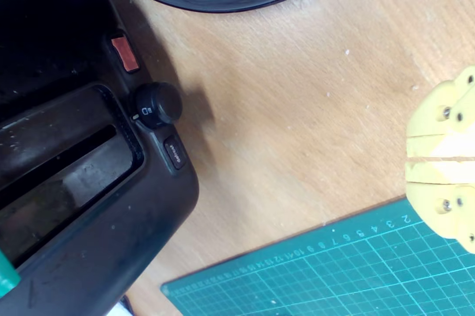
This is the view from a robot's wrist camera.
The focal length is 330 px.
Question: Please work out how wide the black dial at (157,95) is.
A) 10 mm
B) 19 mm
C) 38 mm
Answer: C)

